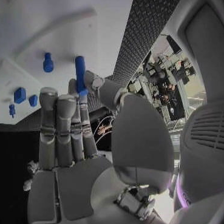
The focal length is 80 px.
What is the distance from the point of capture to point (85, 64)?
14.2cm

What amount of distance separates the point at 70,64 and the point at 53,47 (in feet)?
0.15

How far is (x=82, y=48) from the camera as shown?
0.10 meters

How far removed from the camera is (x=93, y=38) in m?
0.10

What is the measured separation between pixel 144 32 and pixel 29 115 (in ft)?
1.26

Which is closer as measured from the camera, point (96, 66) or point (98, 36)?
point (98, 36)

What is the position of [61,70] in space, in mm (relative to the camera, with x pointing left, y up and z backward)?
(87, 60, -119)

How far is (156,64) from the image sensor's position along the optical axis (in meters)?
1.83

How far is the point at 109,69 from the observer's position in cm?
20.3

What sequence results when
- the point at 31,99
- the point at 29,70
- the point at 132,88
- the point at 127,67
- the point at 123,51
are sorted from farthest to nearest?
the point at 132,88 → the point at 127,67 → the point at 123,51 → the point at 31,99 → the point at 29,70

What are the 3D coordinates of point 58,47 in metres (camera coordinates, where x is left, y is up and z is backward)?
(0.068, 0.070, -0.080)

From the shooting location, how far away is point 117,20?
88 mm

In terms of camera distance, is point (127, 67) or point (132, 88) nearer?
point (127, 67)

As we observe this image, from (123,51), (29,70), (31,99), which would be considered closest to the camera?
(29,70)

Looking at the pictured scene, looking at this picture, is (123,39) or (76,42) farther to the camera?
(123,39)

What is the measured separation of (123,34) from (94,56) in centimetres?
6.4

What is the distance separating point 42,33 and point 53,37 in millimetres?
14

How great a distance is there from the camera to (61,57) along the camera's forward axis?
98mm

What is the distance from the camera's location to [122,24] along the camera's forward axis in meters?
0.10

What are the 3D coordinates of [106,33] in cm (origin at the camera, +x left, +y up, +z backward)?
(0.5, 9.5, -10.1)

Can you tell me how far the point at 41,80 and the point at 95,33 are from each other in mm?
116

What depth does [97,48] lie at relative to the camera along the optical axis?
0.395 feet

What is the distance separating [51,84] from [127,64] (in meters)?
0.20
